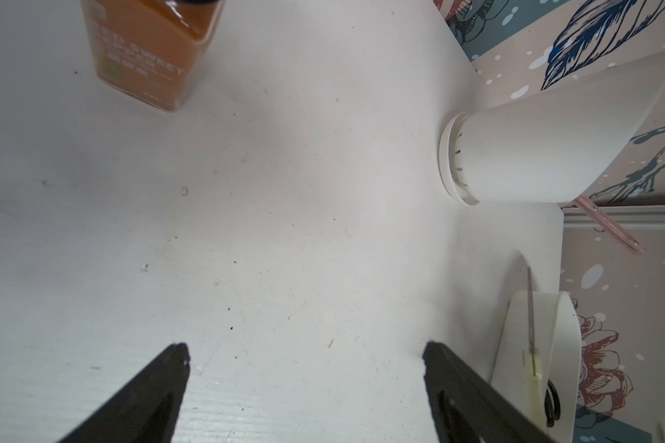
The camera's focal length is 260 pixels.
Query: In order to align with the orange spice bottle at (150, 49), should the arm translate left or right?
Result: Left
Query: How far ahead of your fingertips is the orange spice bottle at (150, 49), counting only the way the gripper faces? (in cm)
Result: 5.8cm
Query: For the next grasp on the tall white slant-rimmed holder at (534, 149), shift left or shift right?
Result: Right
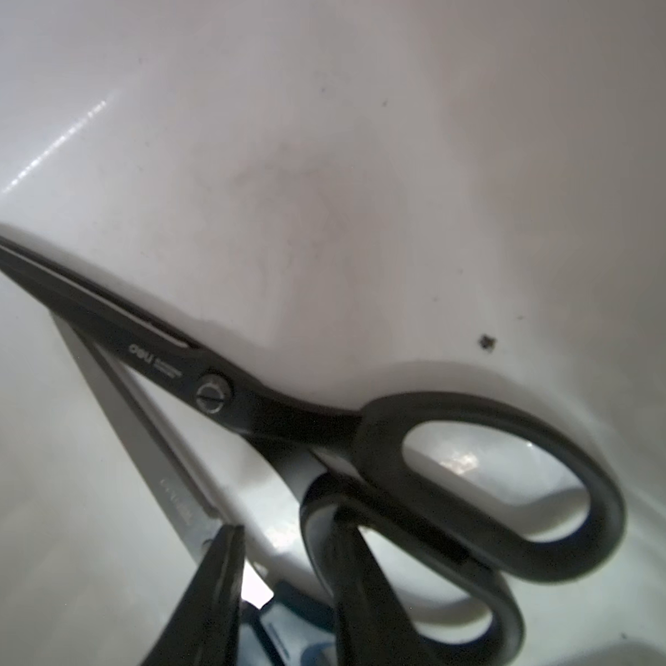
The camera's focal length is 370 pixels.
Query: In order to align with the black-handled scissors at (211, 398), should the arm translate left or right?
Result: Left
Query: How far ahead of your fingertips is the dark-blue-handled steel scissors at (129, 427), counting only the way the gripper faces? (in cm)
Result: 2.4cm
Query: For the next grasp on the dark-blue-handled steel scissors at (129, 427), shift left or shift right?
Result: Left
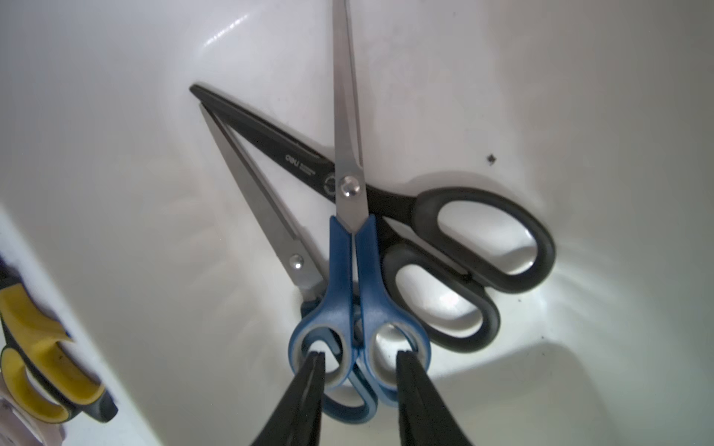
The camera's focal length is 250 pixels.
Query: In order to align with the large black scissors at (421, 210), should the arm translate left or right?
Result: Right
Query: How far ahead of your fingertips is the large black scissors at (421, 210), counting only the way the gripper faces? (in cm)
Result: 4.2cm
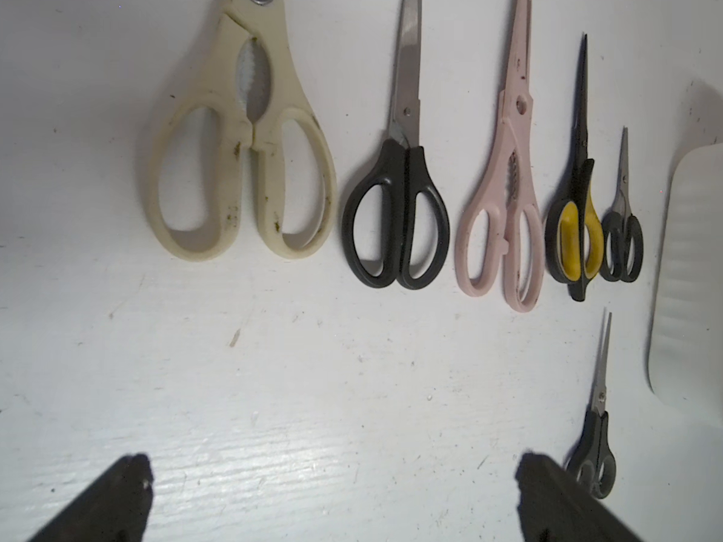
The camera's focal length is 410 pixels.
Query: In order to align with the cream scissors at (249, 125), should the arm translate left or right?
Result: Left
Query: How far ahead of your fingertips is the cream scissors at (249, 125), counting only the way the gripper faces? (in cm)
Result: 11.2cm
